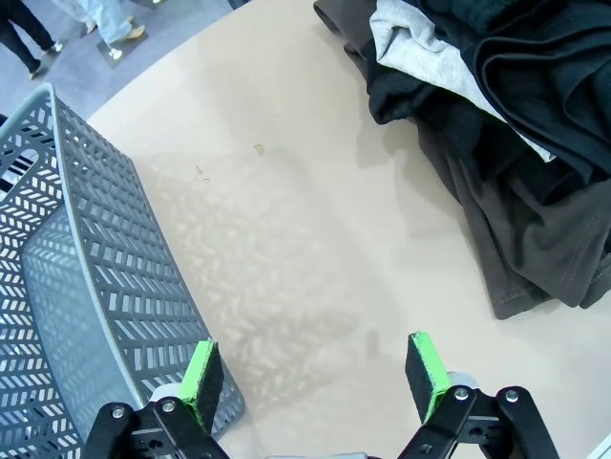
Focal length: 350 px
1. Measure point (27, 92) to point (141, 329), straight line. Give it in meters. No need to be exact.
about 2.78 m
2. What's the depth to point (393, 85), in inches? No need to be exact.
about 8 in
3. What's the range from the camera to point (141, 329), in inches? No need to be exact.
about 7 in
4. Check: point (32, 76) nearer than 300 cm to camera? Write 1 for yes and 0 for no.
1
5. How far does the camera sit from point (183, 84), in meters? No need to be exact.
about 0.33 m
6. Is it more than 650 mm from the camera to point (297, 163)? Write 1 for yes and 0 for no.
0
